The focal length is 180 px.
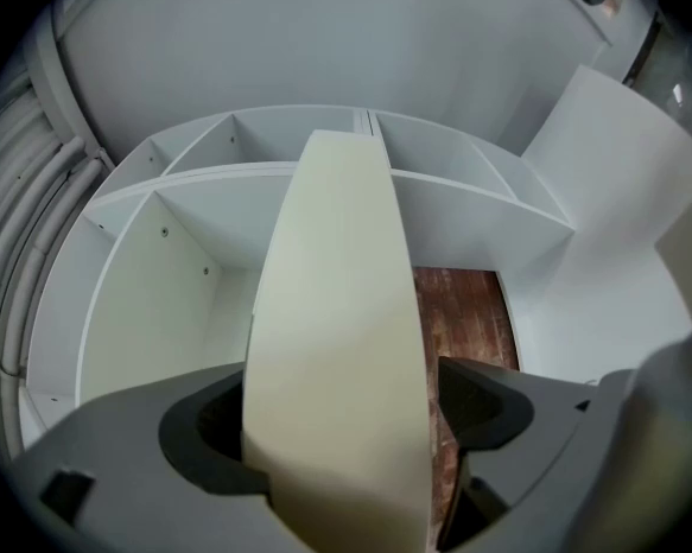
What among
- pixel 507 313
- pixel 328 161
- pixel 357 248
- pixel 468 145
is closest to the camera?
pixel 357 248

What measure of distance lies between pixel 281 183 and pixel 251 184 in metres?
0.040

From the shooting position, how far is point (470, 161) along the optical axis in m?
0.313

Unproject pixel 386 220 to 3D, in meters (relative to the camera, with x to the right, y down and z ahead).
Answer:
(0.023, -0.032, 0.097)

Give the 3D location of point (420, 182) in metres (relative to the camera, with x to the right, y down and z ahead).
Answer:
(0.097, -0.124, 0.206)

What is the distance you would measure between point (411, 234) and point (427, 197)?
3.43 inches

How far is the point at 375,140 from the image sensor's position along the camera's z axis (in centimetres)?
12.4

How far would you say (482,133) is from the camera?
54.9 centimetres

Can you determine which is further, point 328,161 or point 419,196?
point 419,196

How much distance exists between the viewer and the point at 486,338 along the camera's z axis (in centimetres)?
42.1

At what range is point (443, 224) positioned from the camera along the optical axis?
278 mm

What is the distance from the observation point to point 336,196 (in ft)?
0.328

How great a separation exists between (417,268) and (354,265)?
1.537 ft

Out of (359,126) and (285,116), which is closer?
(359,126)

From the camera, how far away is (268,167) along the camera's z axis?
18.8 centimetres

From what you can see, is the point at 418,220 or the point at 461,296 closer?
the point at 418,220

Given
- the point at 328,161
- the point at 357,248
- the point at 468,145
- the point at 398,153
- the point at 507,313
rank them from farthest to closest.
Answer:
the point at 507,313, the point at 398,153, the point at 468,145, the point at 328,161, the point at 357,248

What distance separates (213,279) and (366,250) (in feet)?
1.291

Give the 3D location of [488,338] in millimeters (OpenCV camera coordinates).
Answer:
(411, 186, 421)

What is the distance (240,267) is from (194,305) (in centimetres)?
13.0

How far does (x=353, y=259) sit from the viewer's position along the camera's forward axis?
0.085 metres

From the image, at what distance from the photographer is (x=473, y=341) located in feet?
1.371

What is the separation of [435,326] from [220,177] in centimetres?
52.9
